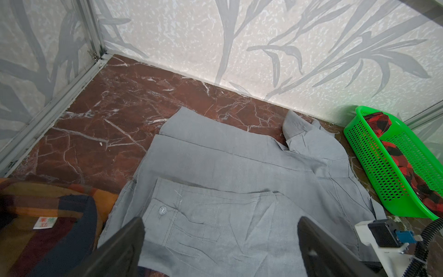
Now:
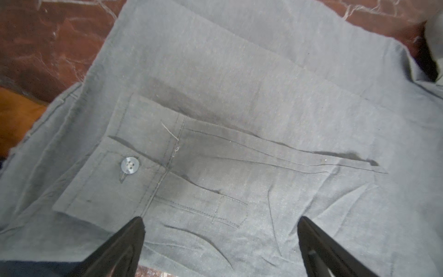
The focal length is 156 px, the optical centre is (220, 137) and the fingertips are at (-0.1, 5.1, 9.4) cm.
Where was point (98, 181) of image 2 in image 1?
[150, 219]
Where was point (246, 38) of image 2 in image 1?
[204, 146]
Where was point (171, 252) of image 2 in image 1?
[183, 258]
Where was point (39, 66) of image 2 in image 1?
[105, 176]
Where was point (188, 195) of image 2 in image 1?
[187, 226]
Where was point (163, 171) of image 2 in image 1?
[177, 211]
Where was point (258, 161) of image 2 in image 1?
[220, 202]
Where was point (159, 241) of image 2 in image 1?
[177, 252]
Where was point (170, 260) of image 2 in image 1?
[184, 262]
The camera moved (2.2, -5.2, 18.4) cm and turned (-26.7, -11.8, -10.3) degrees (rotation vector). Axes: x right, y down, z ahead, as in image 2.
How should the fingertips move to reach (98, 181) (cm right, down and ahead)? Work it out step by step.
Match in image 1: (150, 219)
Lens distortion: small
Corrected for the turn = (150, 219) rotated by (26.7, 11.8, 10.3) degrees = (186, 129)
Disparity in x = 186 - 98 = 88 px
Pixels from centre = 186 - 220 = -34 px
Depth = (focal length · move right - pixels from centre · move ahead) / disparity = (156 · 2.2 - (-34) · 18.4) / 88 = (343.2 - (-625.6)) / 88 = 968.8 / 88 = 11.0 cm
Right of the camera ≈ -8.7 cm
Down from the camera ≈ 2.9 cm
From the fingertips = (right, down, depth) - fingertips = (-8.7, 2.9, 11.0) - (-0.1, 5.1, 9.4) = (-8.6, -2.2, 1.6) cm
Between the fingers? no
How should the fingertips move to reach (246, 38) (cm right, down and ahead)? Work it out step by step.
Match in image 1: (204, 146)
Lens distortion: small, but non-square pixels can throw off triangulation
Depth ≈ 18.4 cm
Right of the camera ≈ 3.0 cm
Down from the camera ≈ -11.0 cm
From the fingertips = (right, down, depth) - fingertips = (3.0, -11.0, 18.4) - (-0.1, 5.1, 9.4) = (3.1, -16.1, 9.0) cm
Between the fingers? no
